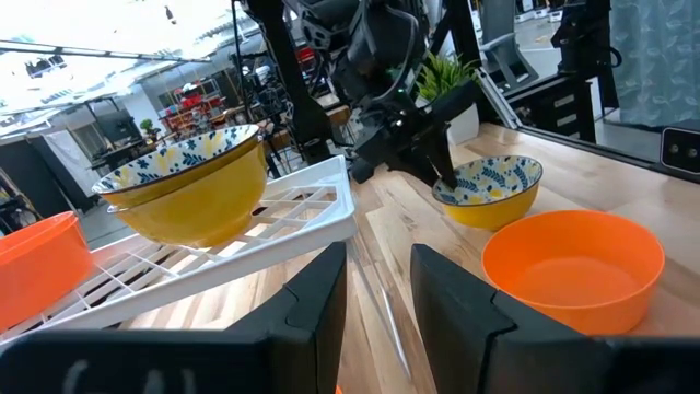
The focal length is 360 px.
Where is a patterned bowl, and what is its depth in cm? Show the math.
Position in the image: (139, 186)
Edge pixels: (102, 196), (259, 132)
Span in pixels = sqrt((259 - 102)^2 + (196 - 132)^2) = 170 px
Physical span ≈ 11.2 cm
Distance from the camera = focal length * physical span / span in pixels = 360 * 11.2 / 170 = 23.7 cm
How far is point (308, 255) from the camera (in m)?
0.501
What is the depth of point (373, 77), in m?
0.406
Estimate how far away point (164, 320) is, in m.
0.530
